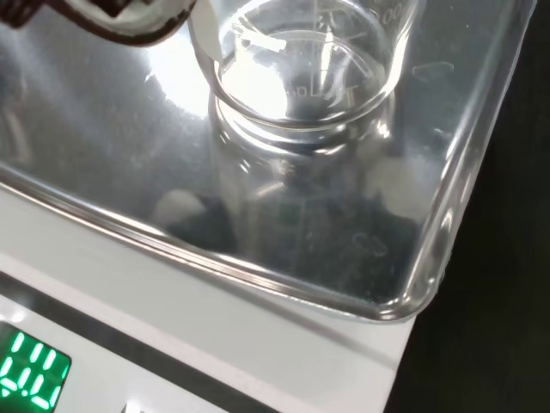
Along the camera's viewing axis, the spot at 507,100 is 25 centimeters out.
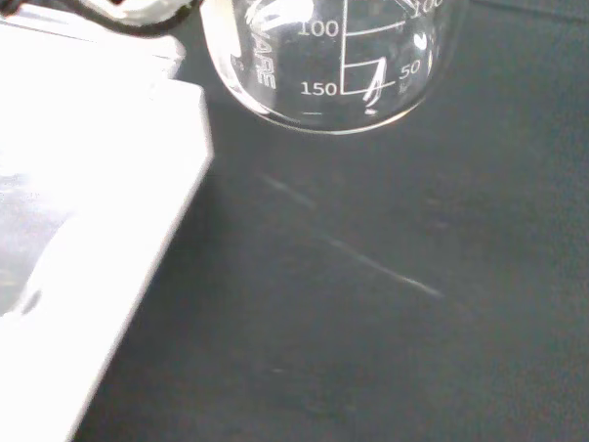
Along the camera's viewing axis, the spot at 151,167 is 26 centimeters out.
